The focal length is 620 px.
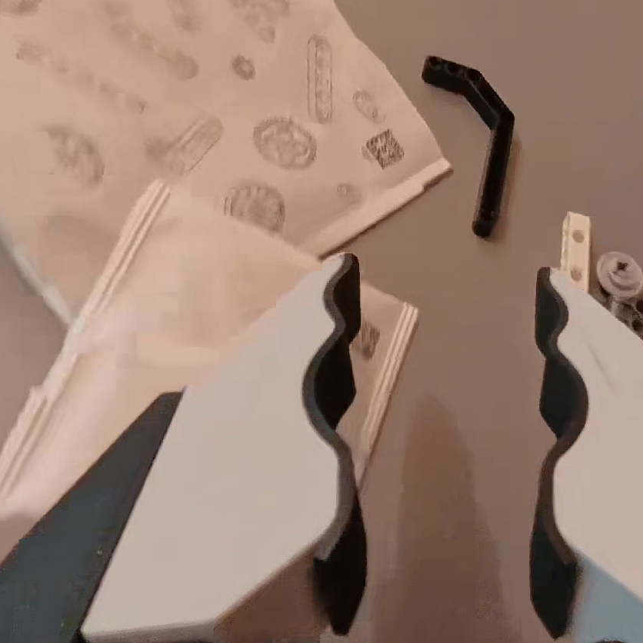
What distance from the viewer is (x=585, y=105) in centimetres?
24.6

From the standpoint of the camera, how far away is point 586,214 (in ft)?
0.73

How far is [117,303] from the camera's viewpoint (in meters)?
0.17

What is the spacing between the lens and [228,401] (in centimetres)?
9.8

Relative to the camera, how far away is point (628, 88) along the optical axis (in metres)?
0.25

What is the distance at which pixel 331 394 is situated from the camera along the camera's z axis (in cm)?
9.6

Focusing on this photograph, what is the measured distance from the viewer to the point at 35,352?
19.5 centimetres

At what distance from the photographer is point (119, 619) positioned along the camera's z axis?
2.74 inches
